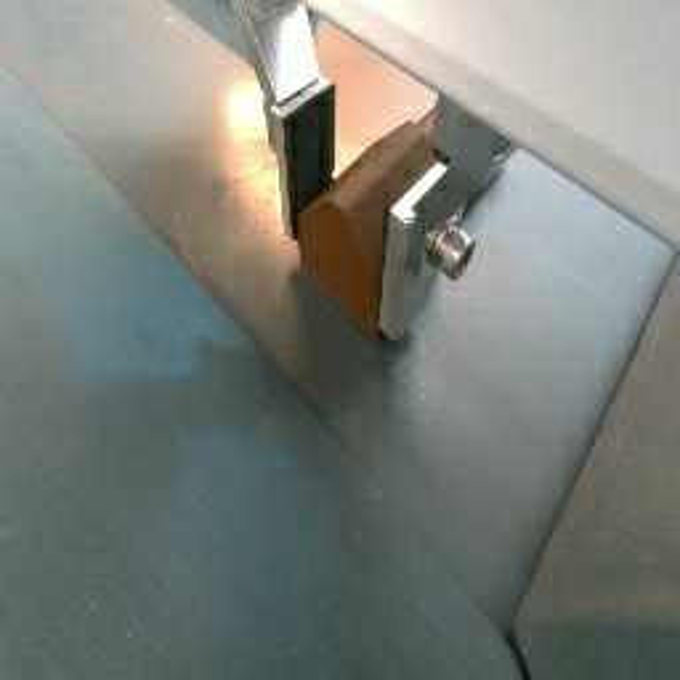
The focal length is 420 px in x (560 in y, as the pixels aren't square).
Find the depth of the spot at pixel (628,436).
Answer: ~12.1 cm
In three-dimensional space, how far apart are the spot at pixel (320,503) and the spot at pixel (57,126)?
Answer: ~17.2 cm
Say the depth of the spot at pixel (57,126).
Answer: ~17.9 cm
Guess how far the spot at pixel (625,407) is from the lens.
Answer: ~12.8 cm
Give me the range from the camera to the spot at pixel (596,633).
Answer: ~9.3 cm
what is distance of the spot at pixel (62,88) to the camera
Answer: ~21.0 cm
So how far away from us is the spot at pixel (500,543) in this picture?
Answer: ~12.3 cm
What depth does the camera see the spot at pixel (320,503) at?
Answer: ~10.2 cm
